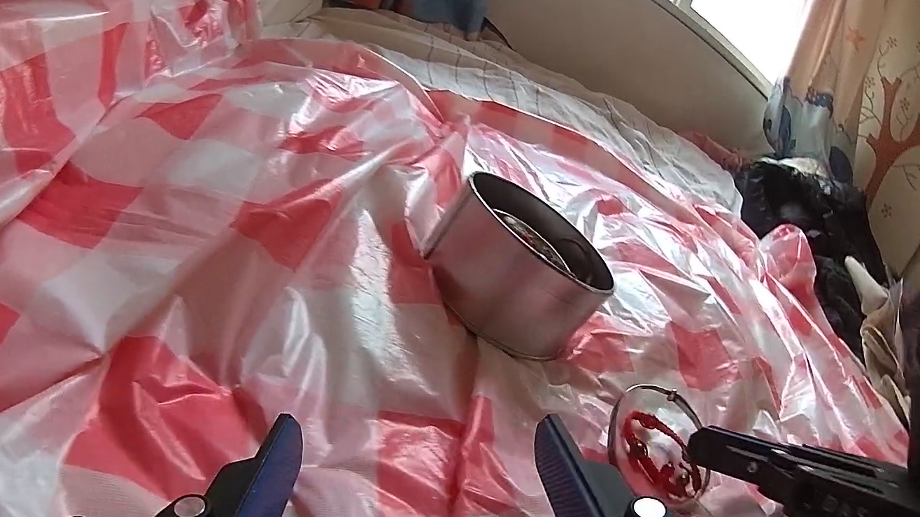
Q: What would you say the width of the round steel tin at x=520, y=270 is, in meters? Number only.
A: 0.087
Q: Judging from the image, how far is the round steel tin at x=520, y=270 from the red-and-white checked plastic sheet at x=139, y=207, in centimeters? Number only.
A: 18.0
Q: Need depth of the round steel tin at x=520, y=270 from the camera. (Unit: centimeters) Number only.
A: 18.1
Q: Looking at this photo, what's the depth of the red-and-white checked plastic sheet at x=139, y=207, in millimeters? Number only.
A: 171
